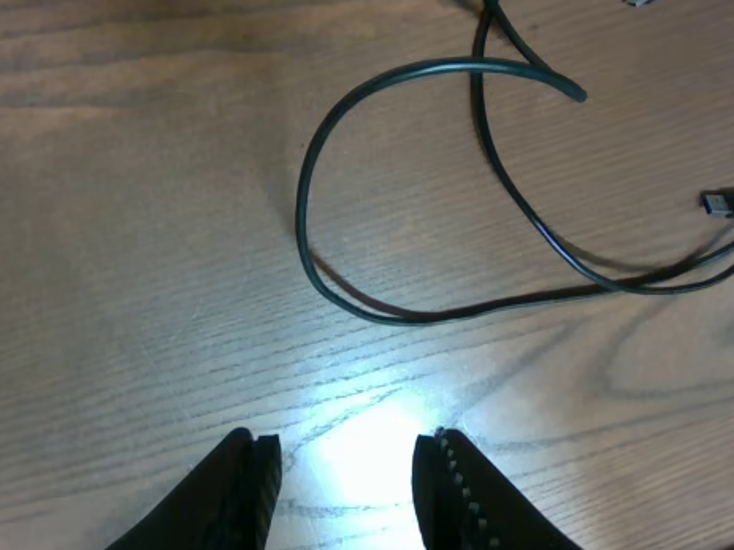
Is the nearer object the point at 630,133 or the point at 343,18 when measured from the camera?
the point at 343,18

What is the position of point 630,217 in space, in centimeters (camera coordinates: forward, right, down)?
(29.9, 15.0, -3.3)

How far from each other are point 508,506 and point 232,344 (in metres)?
0.216

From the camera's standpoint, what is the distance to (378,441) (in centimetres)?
29.1

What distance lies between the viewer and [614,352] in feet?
1.026

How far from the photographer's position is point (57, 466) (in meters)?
0.256

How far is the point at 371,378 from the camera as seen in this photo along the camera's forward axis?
283 millimetres

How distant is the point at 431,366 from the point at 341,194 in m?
0.108

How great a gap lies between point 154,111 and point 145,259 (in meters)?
0.070

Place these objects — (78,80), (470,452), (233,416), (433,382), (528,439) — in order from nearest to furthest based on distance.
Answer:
(470,452) < (78,80) < (233,416) < (433,382) < (528,439)

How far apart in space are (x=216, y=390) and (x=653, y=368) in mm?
261

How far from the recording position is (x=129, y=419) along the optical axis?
26.0 cm

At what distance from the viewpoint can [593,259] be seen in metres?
0.299

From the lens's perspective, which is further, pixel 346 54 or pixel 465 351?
pixel 465 351

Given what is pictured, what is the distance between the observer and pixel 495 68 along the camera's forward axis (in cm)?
26.5

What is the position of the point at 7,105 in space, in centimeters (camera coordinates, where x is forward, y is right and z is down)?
(22.3, -16.2, -7.6)

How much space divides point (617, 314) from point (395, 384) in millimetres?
139

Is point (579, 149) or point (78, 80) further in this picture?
point (579, 149)

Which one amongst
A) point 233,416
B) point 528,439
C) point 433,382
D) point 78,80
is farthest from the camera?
point 528,439

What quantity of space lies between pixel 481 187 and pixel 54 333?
0.229m

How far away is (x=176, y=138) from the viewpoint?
0.790 feet

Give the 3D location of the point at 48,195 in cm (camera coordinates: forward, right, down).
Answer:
(23.3, -14.9, -3.7)

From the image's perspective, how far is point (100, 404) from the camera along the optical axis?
0.255 m
